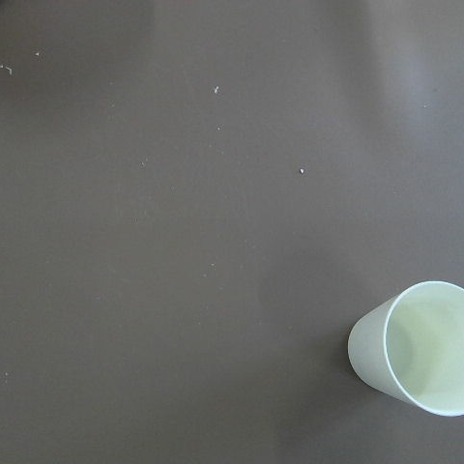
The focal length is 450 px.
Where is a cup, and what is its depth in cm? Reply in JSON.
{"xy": [427, 347], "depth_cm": 33.2}
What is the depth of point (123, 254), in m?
0.33
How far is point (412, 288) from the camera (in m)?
0.27
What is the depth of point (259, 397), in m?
0.32
